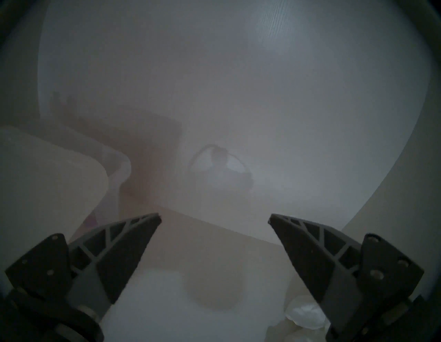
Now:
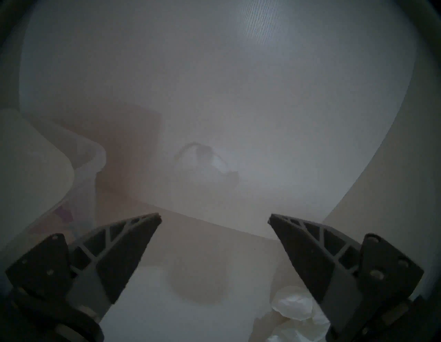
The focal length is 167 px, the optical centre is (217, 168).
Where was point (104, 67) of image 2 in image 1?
[122, 74]
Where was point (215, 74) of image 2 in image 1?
[234, 82]
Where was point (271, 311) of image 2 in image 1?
[285, 319]
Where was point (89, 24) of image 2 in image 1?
[106, 30]
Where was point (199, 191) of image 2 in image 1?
[215, 196]
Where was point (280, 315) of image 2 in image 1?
[293, 324]
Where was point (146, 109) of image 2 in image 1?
[165, 116]
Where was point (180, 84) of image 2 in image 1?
[199, 91]
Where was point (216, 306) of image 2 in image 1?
[230, 313]
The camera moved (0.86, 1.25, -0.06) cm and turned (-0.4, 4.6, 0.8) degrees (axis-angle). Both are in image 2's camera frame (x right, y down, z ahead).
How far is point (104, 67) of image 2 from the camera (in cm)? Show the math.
Same point in image 1: (122, 74)
Lens distortion: too large to triangulate
Depth by eye ≈ 29.8 cm
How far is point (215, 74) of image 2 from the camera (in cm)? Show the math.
Same point in image 1: (234, 82)
Lens distortion: small
With the camera's turn undone = (234, 82) rotated by (0.4, -4.6, -0.8) degrees = (219, 81)
Disparity in y = 81 - 74 = 7 px, too small to triangulate
Depth by eye ≈ 29.4 cm
